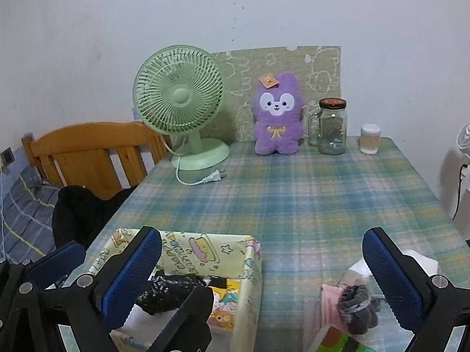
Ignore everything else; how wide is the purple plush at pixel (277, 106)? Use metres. 0.127
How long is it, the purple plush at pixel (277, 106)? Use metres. 0.211
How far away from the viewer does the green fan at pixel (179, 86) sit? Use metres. 0.492
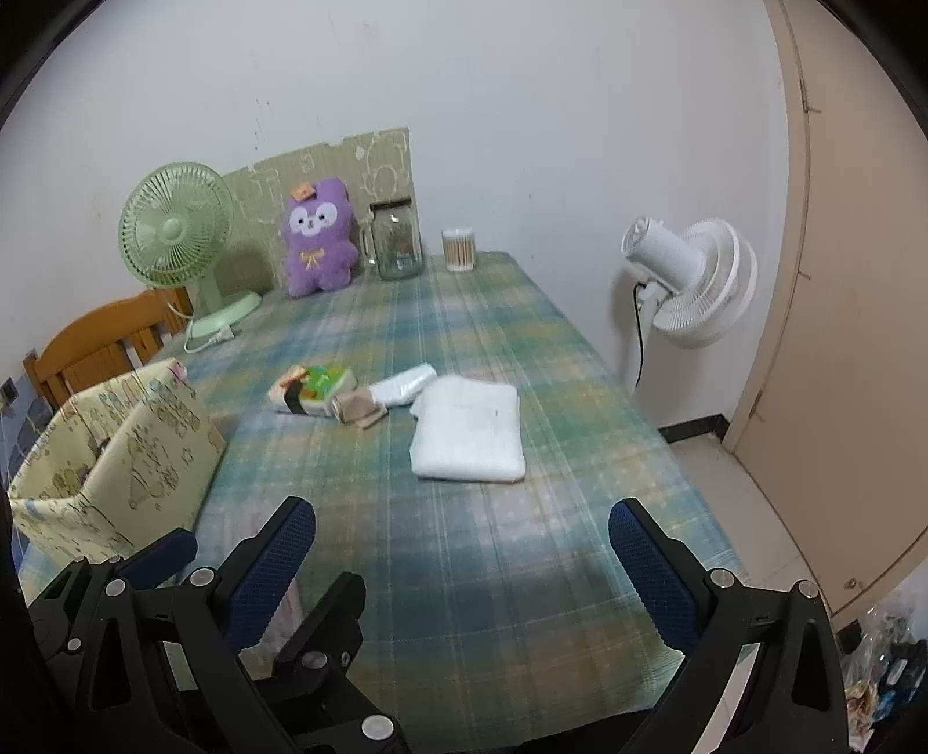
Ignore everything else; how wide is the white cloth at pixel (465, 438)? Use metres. 0.070
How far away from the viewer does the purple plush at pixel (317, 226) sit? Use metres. 0.537
